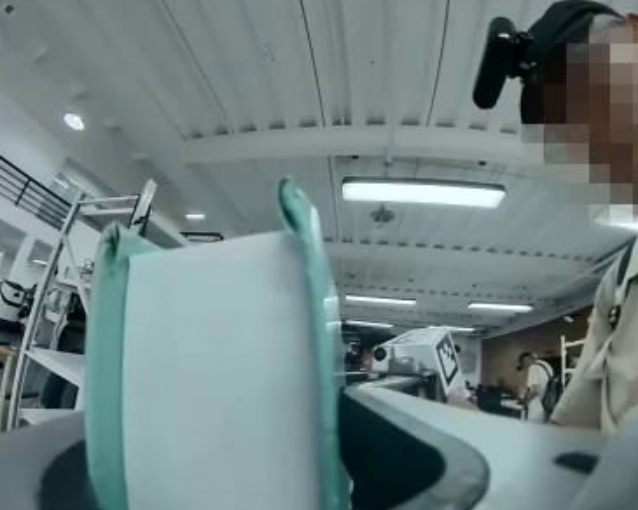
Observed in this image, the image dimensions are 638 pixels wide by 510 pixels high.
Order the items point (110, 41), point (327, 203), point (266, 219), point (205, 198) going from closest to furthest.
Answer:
point (110, 41)
point (205, 198)
point (327, 203)
point (266, 219)

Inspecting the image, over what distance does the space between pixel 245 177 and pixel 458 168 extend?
1.956 meters

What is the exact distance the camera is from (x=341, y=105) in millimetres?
1692

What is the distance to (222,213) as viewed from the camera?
9.273ft

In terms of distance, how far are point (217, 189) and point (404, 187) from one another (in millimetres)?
1884

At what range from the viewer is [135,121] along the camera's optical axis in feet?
4.872

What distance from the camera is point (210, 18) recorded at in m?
1.103

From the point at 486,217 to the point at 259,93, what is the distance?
8.470ft

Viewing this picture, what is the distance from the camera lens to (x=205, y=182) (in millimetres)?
2426

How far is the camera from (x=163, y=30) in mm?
1118

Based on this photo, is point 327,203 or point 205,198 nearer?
point 205,198

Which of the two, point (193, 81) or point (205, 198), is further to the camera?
point (205, 198)

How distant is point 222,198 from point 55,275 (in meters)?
1.950

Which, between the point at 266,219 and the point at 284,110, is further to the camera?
the point at 266,219

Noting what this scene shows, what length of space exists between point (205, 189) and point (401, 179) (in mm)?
1821

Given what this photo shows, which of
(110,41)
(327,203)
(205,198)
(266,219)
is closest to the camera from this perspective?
(110,41)

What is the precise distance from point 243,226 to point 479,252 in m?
3.185

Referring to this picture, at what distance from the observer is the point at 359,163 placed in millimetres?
2210

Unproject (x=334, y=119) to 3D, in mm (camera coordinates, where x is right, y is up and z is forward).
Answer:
(138, 978, 1812)

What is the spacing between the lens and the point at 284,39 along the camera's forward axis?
49.61 inches

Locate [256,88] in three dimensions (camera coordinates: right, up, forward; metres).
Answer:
(-0.387, 1.139, 1.577)

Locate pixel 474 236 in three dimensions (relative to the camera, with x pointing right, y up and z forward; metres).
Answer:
(1.928, 0.223, 3.141)

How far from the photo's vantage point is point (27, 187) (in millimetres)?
3649
